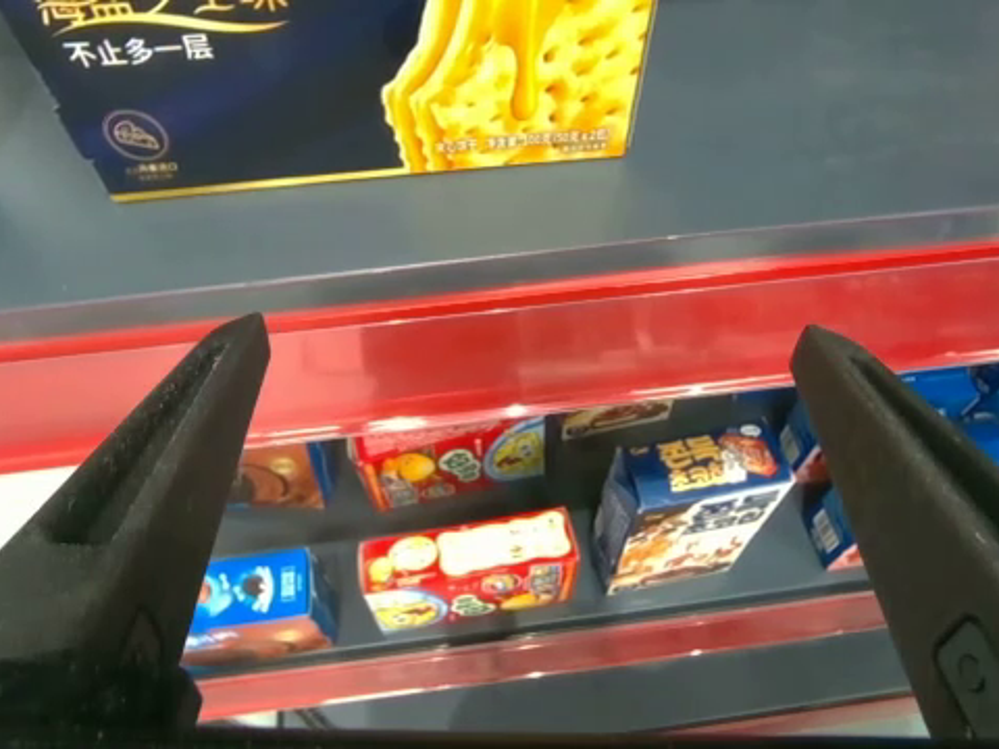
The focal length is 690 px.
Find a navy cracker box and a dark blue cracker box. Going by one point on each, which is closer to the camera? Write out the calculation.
Navy cracker box: at (223, 94), depth ≈ 17.7 cm
Dark blue cracker box: at (696, 487), depth ≈ 42.3 cm
Comparison: 17.7 < 42.3
Closer: navy cracker box
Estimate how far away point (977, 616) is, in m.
0.078
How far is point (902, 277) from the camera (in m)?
0.193
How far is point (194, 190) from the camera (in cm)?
20.3
